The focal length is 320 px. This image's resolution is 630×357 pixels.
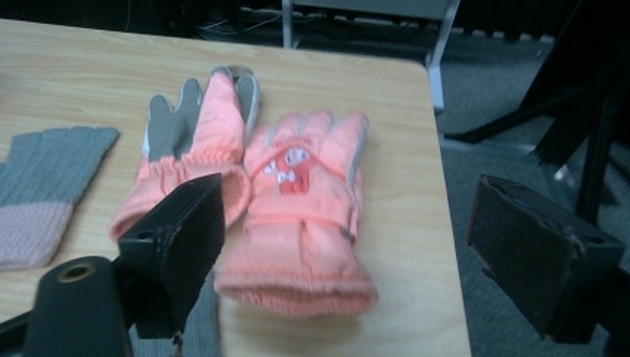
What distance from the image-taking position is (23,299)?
21.6 cm

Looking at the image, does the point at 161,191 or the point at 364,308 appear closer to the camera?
the point at 364,308

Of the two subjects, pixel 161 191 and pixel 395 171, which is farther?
pixel 395 171

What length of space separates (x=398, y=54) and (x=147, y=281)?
182.3 cm

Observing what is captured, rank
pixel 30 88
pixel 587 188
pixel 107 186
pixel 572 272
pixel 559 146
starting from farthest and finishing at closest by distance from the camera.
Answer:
1. pixel 559 146
2. pixel 587 188
3. pixel 30 88
4. pixel 107 186
5. pixel 572 272

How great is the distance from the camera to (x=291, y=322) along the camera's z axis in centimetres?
21.2

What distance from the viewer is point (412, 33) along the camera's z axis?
1.870m

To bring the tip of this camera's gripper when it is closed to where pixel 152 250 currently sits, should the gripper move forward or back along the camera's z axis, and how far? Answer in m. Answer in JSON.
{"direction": "back", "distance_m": 0.051}

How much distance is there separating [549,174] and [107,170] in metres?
1.349

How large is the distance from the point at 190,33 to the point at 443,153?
59.49 inches

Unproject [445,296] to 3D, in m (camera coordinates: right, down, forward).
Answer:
(0.092, 0.084, 0.227)

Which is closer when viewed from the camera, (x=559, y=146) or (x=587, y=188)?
(x=587, y=188)

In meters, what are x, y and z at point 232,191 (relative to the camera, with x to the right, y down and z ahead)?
(-0.061, 0.010, 0.242)

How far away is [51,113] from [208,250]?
0.382m

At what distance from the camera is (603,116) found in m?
0.983

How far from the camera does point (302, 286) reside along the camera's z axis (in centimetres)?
17.4

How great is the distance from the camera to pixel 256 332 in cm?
20.6

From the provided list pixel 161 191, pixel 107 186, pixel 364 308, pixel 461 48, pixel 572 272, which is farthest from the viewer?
pixel 461 48

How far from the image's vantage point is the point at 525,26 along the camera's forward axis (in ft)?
6.313

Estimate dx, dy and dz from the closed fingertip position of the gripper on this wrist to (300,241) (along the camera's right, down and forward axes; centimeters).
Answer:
(-1.7, 3.1, 7.9)

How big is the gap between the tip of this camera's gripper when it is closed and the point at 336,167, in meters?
0.135

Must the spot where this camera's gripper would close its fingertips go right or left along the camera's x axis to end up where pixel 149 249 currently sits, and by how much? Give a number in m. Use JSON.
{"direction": "left", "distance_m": 0.040}

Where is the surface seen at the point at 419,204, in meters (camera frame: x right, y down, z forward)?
(0.092, 0.023, 0.282)

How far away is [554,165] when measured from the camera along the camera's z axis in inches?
46.79

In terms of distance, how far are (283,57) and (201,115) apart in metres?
0.209

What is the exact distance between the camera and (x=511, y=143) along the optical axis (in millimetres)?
1267

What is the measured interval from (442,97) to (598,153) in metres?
0.613
